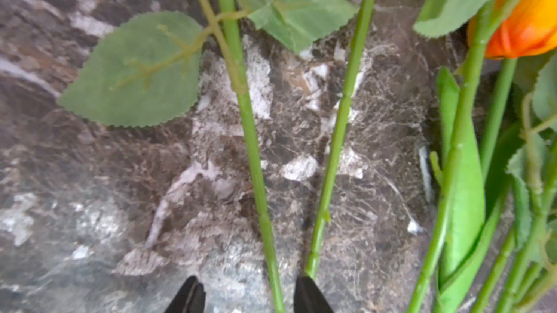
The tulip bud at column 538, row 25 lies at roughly 9.7cm from the camera.
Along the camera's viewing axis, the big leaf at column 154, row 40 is 8.5cm out.
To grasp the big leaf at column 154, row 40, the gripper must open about 3.8cm.
